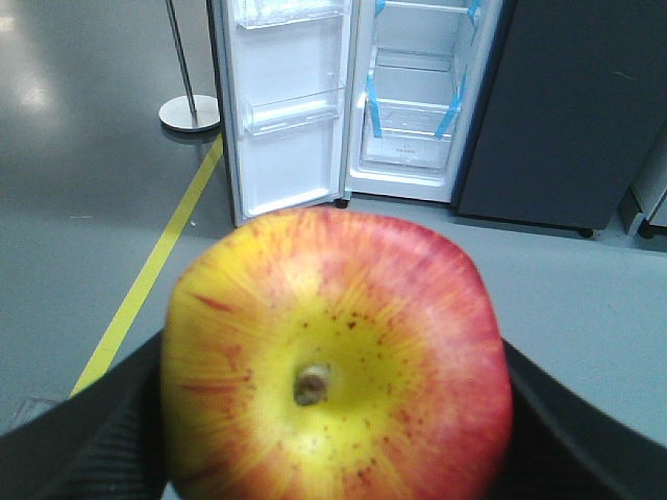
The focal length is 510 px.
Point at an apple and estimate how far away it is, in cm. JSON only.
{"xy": [335, 365], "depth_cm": 9.2}
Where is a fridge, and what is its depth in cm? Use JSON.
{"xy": [348, 98], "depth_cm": 146.4}
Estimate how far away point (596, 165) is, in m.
1.512
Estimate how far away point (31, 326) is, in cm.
135.8
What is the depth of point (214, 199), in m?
1.765
